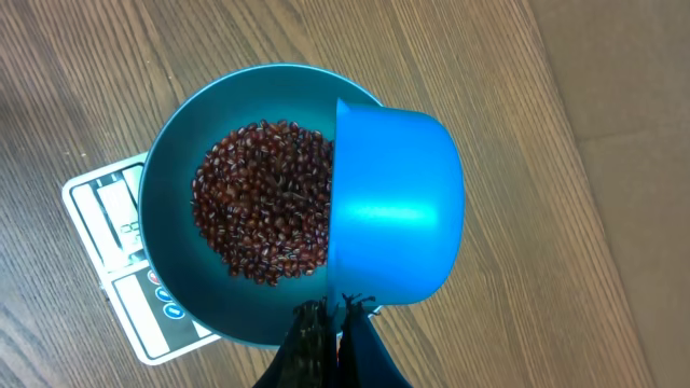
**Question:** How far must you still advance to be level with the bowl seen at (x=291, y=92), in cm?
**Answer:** 16.3 centimetres

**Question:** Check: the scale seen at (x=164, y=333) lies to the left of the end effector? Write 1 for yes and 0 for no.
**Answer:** 1

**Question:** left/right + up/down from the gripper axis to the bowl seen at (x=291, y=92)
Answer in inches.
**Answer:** left: 1.3 inches and up: 1.4 inches

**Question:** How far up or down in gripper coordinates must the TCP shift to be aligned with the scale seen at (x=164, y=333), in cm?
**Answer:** down: 13.5 centimetres

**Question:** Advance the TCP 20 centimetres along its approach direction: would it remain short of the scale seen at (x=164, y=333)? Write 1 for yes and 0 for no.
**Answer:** 0

